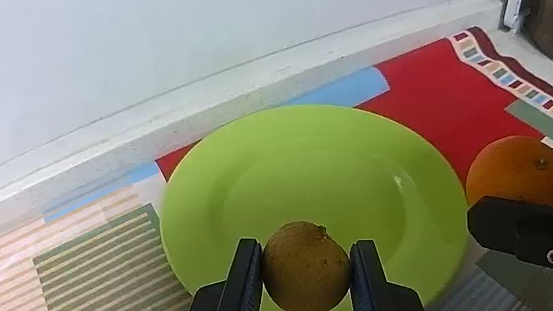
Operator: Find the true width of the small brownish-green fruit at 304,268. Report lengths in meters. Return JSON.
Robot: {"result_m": 0.023}
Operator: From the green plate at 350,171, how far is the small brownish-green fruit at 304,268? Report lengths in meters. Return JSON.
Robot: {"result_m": 0.229}
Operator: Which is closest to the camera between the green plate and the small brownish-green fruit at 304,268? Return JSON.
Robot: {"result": "small brownish-green fruit"}
